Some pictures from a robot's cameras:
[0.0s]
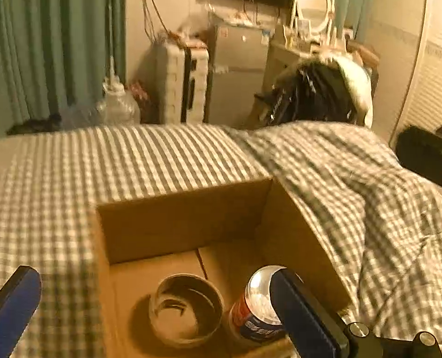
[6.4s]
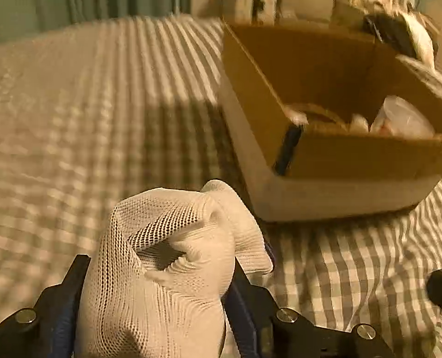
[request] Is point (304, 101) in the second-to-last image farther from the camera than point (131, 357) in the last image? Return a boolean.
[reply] True
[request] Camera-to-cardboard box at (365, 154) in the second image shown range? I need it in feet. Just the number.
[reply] 0.6
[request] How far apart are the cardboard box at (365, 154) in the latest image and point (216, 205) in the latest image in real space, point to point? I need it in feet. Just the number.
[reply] 0.4
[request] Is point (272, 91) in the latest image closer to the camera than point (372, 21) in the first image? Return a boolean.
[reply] True
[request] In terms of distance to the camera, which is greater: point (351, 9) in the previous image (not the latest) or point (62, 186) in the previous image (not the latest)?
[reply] point (351, 9) in the previous image (not the latest)
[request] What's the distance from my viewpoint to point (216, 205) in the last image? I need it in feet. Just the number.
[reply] 0.3
